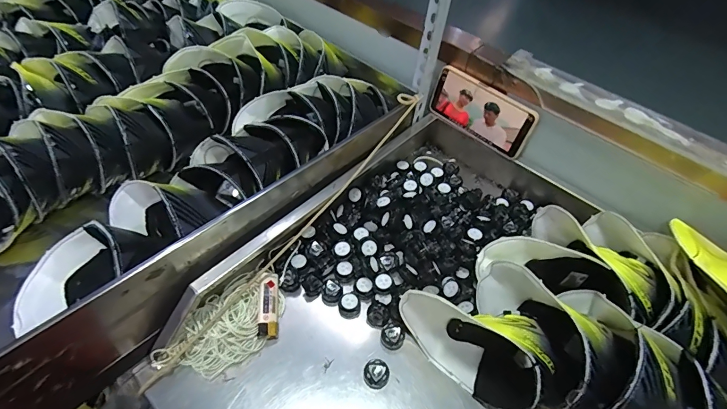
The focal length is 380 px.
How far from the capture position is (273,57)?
2.198 feet

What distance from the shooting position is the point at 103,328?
1.213ft

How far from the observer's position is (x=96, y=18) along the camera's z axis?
2.282 feet

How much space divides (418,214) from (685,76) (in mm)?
2575

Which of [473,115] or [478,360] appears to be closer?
[478,360]

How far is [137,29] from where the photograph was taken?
2.225ft

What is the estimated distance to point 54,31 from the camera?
637 mm

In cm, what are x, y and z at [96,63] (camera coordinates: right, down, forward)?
(-41.5, -21.9, 58.6)

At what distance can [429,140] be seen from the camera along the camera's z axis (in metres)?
0.67

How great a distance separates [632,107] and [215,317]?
0.57 meters

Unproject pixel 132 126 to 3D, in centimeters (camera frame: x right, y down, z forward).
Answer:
(-31.7, -10.7, 51.7)

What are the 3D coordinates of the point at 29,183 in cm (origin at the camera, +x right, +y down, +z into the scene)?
(-40.8, -2.6, 45.9)

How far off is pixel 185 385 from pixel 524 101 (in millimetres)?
550

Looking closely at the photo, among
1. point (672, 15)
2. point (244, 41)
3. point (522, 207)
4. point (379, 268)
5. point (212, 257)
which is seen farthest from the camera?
point (672, 15)

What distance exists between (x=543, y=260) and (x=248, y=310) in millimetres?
356

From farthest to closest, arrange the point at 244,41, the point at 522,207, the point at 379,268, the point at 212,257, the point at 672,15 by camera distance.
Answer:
the point at 672,15, the point at 244,41, the point at 522,207, the point at 379,268, the point at 212,257

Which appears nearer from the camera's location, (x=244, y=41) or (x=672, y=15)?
(x=244, y=41)

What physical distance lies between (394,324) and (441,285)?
0.241 ft

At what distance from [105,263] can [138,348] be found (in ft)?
0.36

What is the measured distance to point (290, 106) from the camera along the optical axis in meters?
0.59

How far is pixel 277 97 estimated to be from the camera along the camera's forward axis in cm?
57.0

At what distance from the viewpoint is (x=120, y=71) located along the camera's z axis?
1.913ft

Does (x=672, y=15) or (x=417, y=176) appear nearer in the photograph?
(x=417, y=176)
